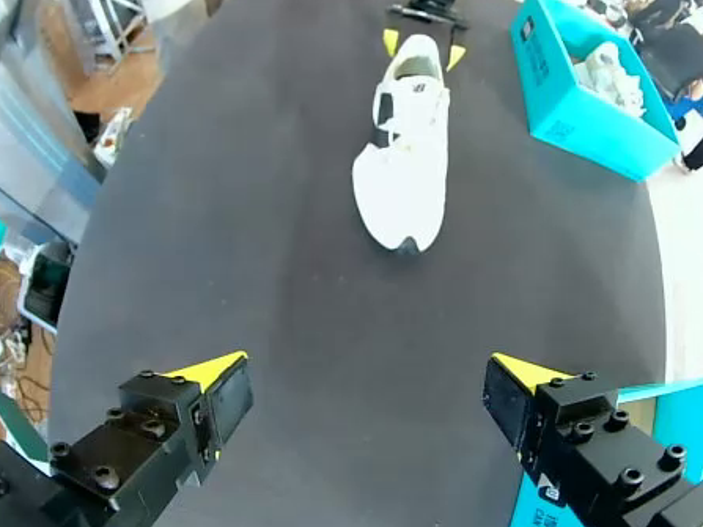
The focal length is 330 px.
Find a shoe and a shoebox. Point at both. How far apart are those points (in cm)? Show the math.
Shoe: at (398, 173), depth ≈ 35.1 cm
Shoebox: at (555, 33), depth ≈ 42.6 cm
Difference across the image ≈ 40.8 cm
Depth difference = 42.6 − 35.1 = 7.5 cm
Distance = √(difference across the image² + depth difference²) = √(40.8² + 7.5²) = 41.5 cm
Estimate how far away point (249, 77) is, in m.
0.465
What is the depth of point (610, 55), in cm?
51.0
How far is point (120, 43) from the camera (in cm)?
135.1
